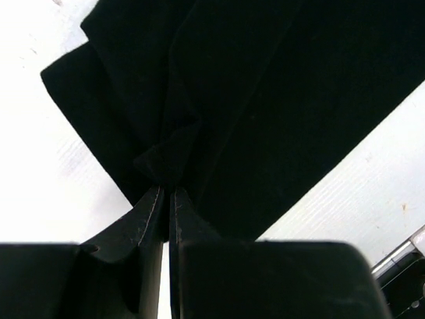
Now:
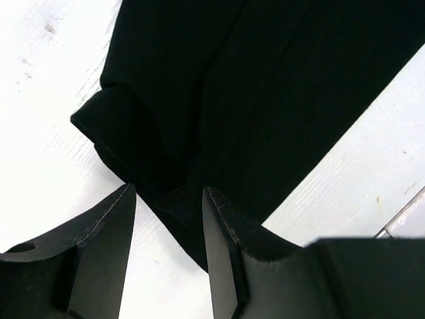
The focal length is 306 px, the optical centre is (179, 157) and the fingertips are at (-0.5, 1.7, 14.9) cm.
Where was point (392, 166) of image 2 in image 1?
[422, 172]
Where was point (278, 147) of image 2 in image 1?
[295, 142]
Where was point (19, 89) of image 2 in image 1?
[25, 64]
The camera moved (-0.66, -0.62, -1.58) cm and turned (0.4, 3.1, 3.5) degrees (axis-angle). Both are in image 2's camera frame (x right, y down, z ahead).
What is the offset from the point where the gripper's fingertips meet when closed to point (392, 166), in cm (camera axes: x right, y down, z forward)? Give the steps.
In image 1: (422, 172)
Lens distortion: small
Corrected for the turn = (422, 172) rotated by (-0.4, -3.1, -3.5) degrees = (397, 160)
Shift in y = 160 - 166 = -6 px, too small to triangulate
Estimated depth ≈ 26.6 cm
Right of the camera ≈ 18.8 cm
Down from the camera ≈ 0.8 cm
From the fingertips = (right, down, depth) - fingertips = (18.8, 0.8, 26.6) - (-0.5, 1.7, 14.9) = (19.3, -0.9, 11.7) cm
Is that point where the fingertips would close? no
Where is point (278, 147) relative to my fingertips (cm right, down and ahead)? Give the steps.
In image 1: (295, 142)
Lens distortion: small
Corrected for the turn = (295, 142) rotated by (-0.4, -3.1, -3.5) degrees = (275, 138)
Shift in y = 138 - 147 = -9 px, too small to triangulate
Estimated depth ≈ 24.6 cm
Right of the camera = (x - centre x) · depth / focal length = (278 - 179) · 24.6 / 306 = 8.0 cm
Down from the camera = (y - centre y) · depth / focal length = (147 - 157) · 24.6 / 306 = -0.8 cm
From the fingertips = (right, down, depth) - fingertips = (8.0, -0.8, 24.6) - (-0.5, 1.7, 14.9) = (8.5, -2.5, 9.7) cm
Is that point where the fingertips would close? no
